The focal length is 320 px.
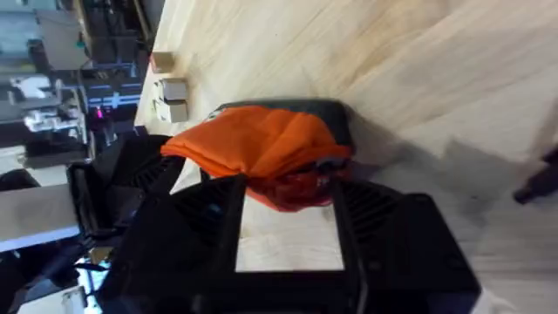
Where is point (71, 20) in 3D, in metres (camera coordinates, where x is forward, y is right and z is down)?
(3.760, -2.508, -1.566)

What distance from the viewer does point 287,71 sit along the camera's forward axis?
287mm

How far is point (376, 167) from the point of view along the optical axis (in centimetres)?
22.2

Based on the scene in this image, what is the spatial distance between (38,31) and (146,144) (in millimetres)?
4468

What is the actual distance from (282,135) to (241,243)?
26.4 cm

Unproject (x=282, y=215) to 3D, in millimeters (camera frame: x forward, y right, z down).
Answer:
(342, -1, 68)

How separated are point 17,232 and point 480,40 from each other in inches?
15.67

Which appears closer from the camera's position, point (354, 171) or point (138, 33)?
point (354, 171)

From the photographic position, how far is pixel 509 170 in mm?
154

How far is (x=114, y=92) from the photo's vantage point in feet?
13.68

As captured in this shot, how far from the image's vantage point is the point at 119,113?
427.1 centimetres

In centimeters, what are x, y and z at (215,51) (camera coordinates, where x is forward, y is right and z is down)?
(40.5, -8.6, -12.8)

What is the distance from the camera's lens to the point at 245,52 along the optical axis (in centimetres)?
34.4

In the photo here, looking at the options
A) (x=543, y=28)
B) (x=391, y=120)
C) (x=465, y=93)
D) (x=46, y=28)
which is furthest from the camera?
(x=46, y=28)

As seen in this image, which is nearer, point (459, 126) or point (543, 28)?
point (543, 28)

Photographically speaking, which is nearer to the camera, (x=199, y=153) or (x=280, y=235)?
(x=199, y=153)

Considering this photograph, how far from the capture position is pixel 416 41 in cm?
18.2

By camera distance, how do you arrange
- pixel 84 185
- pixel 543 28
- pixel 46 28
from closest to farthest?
1. pixel 543 28
2. pixel 84 185
3. pixel 46 28

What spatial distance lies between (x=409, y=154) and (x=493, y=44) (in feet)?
0.24

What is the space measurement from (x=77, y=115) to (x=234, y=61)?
452.7 cm

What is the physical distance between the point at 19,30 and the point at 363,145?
4741 mm

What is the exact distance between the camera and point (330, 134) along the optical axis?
0.743 feet

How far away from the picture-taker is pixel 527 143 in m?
0.15
